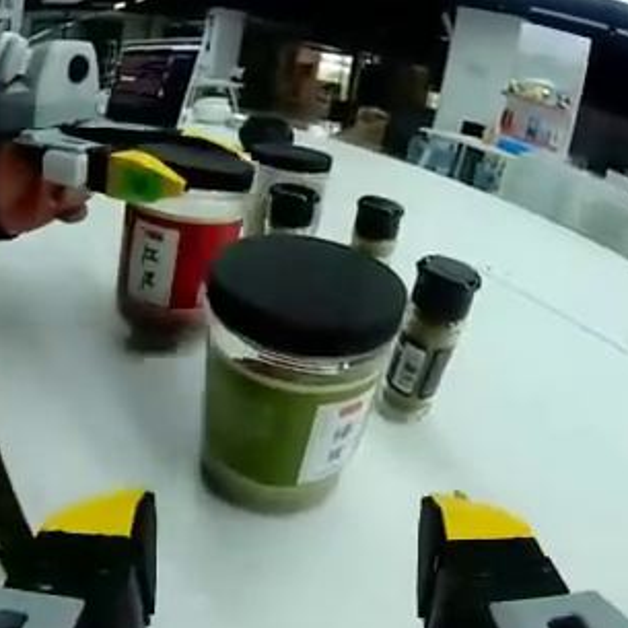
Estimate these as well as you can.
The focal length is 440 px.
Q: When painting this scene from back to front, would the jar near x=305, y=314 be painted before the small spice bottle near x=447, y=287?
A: no
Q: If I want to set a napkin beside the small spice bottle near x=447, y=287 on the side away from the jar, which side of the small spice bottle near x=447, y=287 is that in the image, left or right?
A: right
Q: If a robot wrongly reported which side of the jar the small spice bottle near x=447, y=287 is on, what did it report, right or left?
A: left
